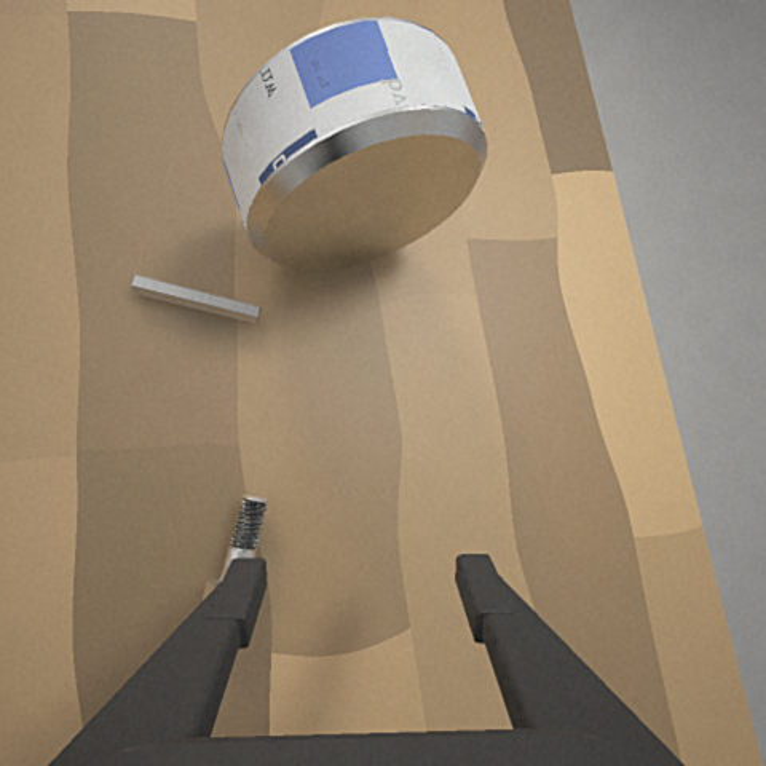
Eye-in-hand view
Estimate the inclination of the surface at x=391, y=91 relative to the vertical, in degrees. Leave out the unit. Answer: 87
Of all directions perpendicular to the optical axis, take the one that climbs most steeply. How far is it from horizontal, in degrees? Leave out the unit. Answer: 19
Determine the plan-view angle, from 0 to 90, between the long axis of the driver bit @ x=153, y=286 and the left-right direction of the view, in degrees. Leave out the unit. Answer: 10
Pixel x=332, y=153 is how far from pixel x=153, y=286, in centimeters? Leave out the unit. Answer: 9
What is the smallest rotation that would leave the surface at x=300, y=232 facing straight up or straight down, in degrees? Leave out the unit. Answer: 90
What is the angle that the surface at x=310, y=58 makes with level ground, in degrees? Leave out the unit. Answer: 28
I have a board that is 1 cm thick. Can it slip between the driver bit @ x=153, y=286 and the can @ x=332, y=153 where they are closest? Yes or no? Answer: yes
